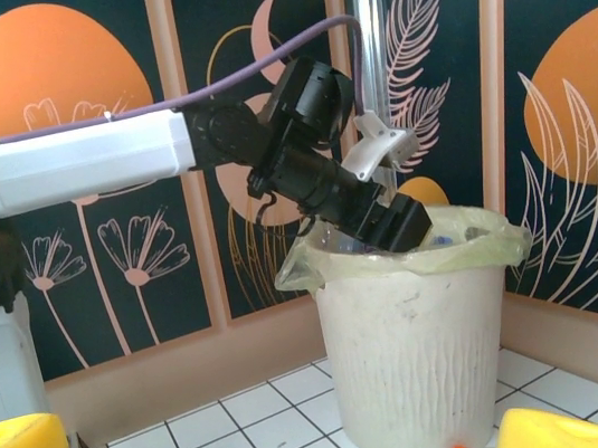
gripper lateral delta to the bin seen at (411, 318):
15.4 cm right
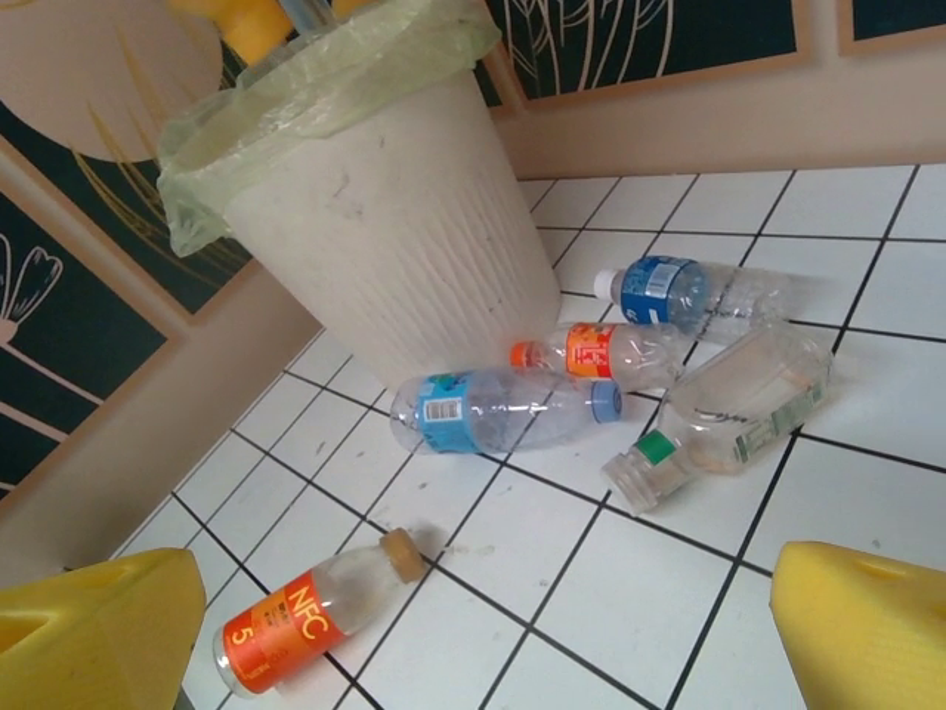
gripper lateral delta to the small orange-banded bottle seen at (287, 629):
13.4 cm left
